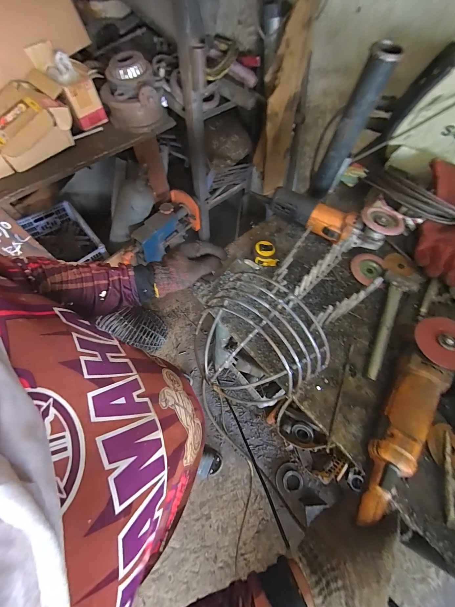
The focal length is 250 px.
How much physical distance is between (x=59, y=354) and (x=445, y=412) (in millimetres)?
583

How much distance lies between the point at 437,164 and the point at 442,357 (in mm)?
481

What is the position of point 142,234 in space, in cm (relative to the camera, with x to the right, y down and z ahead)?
(-41.2, -33.4, 120.6)

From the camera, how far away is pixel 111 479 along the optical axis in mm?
207

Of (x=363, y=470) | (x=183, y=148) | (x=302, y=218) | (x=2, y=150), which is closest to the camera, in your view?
(x=363, y=470)

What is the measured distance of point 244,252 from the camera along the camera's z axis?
0.58 m

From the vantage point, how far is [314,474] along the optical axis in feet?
3.51

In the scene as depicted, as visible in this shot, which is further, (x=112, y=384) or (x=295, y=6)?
(x=295, y=6)

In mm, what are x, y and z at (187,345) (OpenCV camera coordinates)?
(-223, 232, 1376)

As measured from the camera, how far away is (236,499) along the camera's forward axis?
3.546ft

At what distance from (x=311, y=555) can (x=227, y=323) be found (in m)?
0.34

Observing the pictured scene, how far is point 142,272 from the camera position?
44.4 cm

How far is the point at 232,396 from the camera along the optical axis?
1.27 m

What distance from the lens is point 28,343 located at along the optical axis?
0.655 feet

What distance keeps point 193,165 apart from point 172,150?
34.7 centimetres

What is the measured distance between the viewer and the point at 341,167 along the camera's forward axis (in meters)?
0.59

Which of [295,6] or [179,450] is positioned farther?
[295,6]

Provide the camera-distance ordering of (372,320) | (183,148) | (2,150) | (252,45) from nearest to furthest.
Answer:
(372,320) → (2,150) → (252,45) → (183,148)

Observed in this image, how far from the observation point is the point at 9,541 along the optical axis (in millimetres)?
126

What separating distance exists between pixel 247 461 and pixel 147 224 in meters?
1.21

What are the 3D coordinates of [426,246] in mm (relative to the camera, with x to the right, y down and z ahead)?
(437, -126, 545)

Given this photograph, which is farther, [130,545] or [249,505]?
[249,505]

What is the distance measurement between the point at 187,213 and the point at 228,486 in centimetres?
131.5
